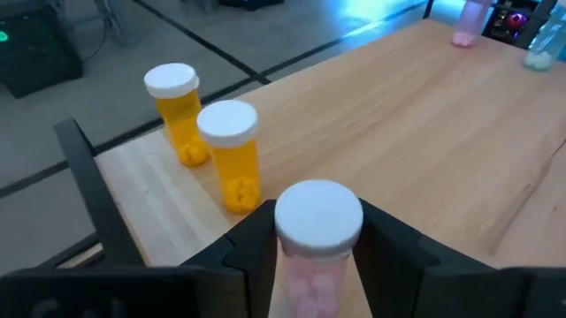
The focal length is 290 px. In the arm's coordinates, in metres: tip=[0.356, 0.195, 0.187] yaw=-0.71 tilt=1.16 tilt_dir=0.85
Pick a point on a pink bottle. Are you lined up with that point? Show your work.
Pink bottle: pixel (318, 238)
Where the gripper would land if it went straight down: (312, 211)
Gap right in the image ~ -0.001 m
Gap up in the image ~ -0.021 m
Image right, in the arm's axes = (cos(yaw), sin(yaw)) = (cos(-0.71), sin(-0.71)) = (0.758, -0.652)
Image up, in the arm's axes = (-sin(yaw), cos(yaw)) = (0.652, 0.758)
Move = gap right * image right + gap up * image up = -0.001 * (0.758, -0.652) + (-0.021) * (0.652, 0.758) = (-0.014, -0.015) m
New position = tip + move = (0.356, 0.195) + (-0.014, -0.015) = (0.342, 0.180) m
Length of the move = sqrt((-0.014)**2 + (-0.015)**2) = 0.021 m
Lined up (within 0.02 m)? 0.021 >= 0.02, so no
